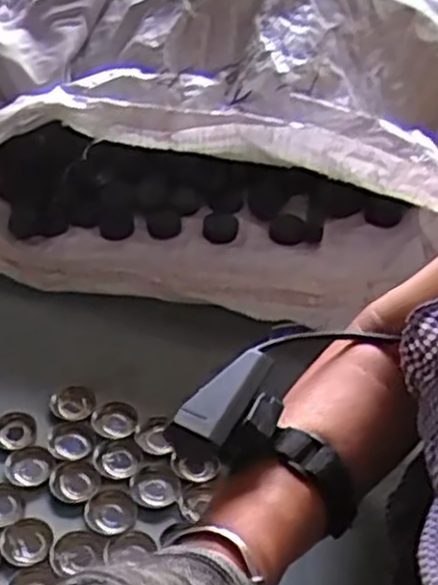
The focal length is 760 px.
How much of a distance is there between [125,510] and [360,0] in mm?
508

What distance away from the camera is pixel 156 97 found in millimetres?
661

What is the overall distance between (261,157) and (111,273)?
6.47 inches

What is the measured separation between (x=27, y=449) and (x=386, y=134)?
0.372 metres

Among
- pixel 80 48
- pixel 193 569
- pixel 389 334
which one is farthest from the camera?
pixel 80 48

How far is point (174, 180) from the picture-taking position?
30.01 inches

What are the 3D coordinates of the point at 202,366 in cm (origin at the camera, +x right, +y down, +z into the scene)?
(-1.4, 5.9, 60.9)

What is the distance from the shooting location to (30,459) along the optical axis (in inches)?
20.63

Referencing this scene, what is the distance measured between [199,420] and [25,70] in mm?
452

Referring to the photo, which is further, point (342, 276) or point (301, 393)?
point (342, 276)

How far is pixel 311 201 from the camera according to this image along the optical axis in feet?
2.462

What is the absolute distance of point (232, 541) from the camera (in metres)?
0.364

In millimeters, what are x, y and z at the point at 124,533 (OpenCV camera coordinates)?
(-62, 158, 489)

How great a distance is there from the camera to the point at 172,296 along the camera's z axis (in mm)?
665

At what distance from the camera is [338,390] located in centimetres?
44.2

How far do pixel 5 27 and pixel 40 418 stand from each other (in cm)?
40.2

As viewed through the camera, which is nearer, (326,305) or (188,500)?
(188,500)

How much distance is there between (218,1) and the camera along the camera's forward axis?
71.0 centimetres

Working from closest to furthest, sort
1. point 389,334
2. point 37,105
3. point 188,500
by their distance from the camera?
point 389,334
point 188,500
point 37,105

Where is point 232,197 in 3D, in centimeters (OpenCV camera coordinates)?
(1.3, -9.3, 76.2)

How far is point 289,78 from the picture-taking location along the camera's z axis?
0.657 m

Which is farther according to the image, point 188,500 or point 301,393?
point 188,500

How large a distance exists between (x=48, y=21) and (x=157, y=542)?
0.516 metres
